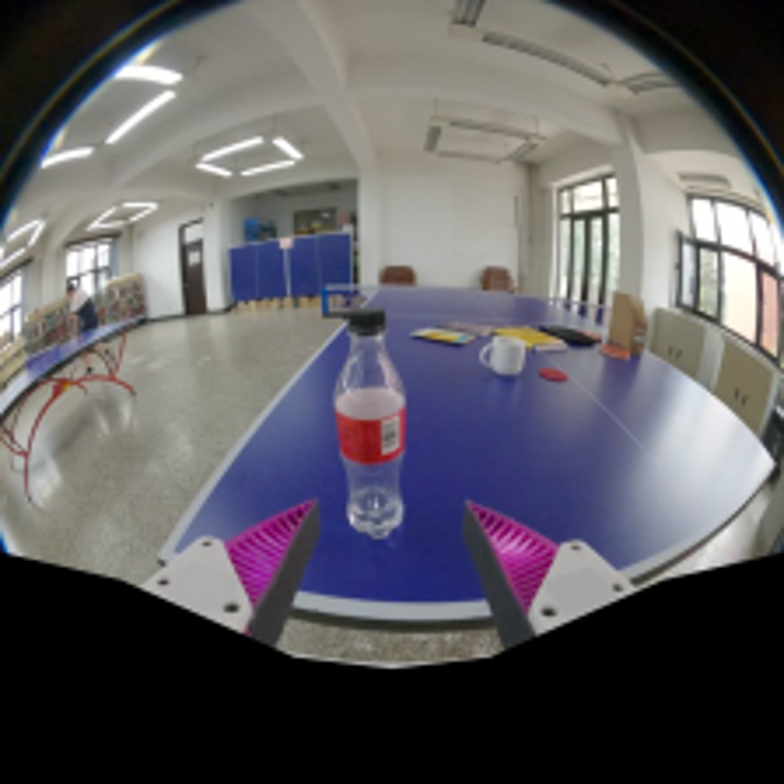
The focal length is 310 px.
Edge to edge, the bottle spans 0.057 metres.
